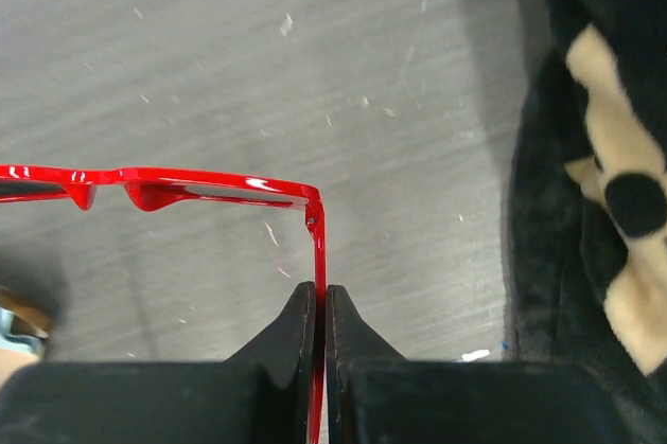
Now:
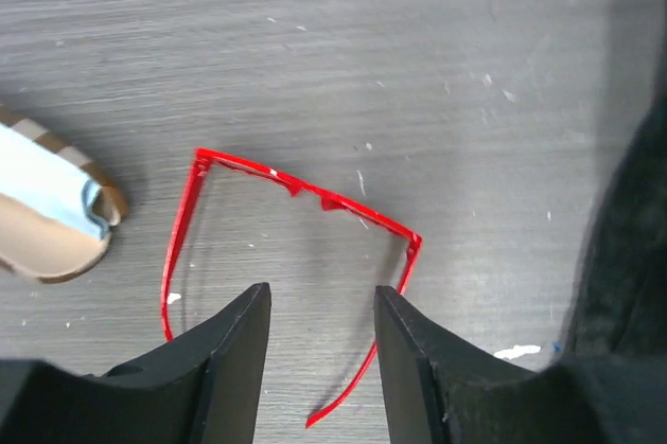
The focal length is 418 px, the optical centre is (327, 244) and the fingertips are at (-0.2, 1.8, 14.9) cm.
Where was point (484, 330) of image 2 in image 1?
[430, 346]
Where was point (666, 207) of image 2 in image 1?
[568, 183]
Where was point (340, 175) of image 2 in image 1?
[249, 231]
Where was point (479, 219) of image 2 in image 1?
[395, 239]
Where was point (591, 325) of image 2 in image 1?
[527, 318]
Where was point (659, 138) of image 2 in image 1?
[539, 117]
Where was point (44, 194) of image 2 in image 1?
out of view
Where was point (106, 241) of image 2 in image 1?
[40, 353]
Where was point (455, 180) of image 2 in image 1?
[361, 207]
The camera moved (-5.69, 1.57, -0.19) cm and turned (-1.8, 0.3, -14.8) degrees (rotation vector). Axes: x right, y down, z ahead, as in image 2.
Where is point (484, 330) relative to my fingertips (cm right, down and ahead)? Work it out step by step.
Match in image 1: (430, 346)
Lens distortion: small
Corrected for the turn = (430, 346) rotated by (1.8, -0.3, 14.8) degrees = (399, 355)
Parallax in x = 399 − 484 = -85 px
Pixels from centre = 399 − 327 = 72 px
Depth = (focal length × move right − pixels from centre × move ahead) ÷ parallax = (418 × (-5.69) − 72 × (-0.19)) ÷ (-85) = (-2378.42 − (-13.68)) ÷ (-85) = -2364.74 ÷ (-85) = 27.8 cm
Right of the camera = (x − centre x) × depth ÷ focal length = (484 − 327) × 27.8 ÷ 418 = 10.4 cm
Down from the camera = (y − centre y) × depth ÷ focal length = (330 − 244) × 27.8 ÷ 418 = 5.7 cm
Offset = (right, down, depth) − fingertips = (10.4, 5.7, 27.8) − (-0.2, 1.8, 14.9) = (10.6, 3.9, 12.9) cm
Is that point where the fingertips would close? no
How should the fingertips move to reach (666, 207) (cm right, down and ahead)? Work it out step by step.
Match in image 1: (568, 183)
Lens distortion: small
Corrected for the turn = (568, 183) rotated by (1.8, -0.3, 14.8) degrees = (575, 233)
Parallax in x = 575 − 666 = -91 px
Pixels from centre = 575 − 327 = 248 px
Depth = (focal length × move right − pixels from centre × move ahead) ÷ parallax = (418 × (-5.69) − 248 × (-0.19)) ÷ (-91) = (-2378.42 − (-47.12)) ÷ (-91) = -2331.3 ÷ (-91) = 25.6 cm
Right of the camera ≈ 21.1 cm
Down from the camera ≈ -2.3 cm
Offset = (right, down, depth) − fingertips = (21.1, -2.3, 25.6) − (-0.2, 1.8, 14.9) = (21.3, -4.1, 10.7) cm
Is that point where the fingertips would close? no
